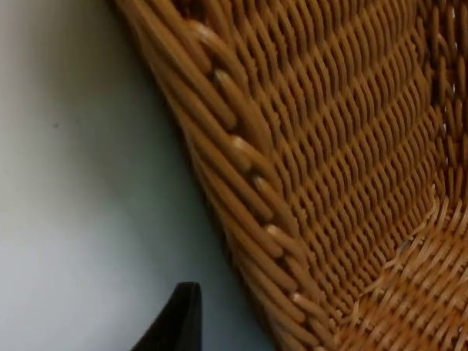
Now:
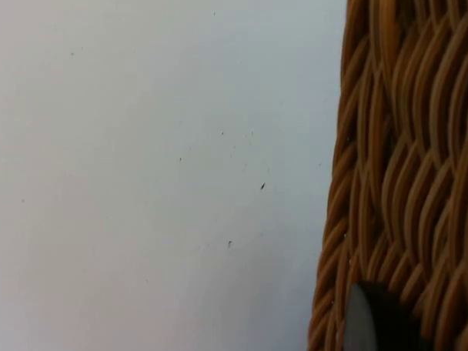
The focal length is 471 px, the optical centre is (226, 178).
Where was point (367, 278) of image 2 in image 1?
moved
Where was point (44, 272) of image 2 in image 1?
out of view
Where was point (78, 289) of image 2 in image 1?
out of view
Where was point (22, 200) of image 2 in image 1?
out of view
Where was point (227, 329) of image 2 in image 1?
out of view
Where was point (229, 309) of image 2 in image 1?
out of view
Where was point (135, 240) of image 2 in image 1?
out of view
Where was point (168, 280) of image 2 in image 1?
out of view
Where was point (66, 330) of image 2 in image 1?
out of view
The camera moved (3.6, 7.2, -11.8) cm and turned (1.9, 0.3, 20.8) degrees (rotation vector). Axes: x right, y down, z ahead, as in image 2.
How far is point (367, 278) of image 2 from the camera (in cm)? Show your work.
In image 1: it moved, so can't triangulate
Depth ≈ 12.1 cm
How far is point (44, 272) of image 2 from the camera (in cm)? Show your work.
In image 1: out of view, so can't triangulate
Depth ≈ 25.7 cm
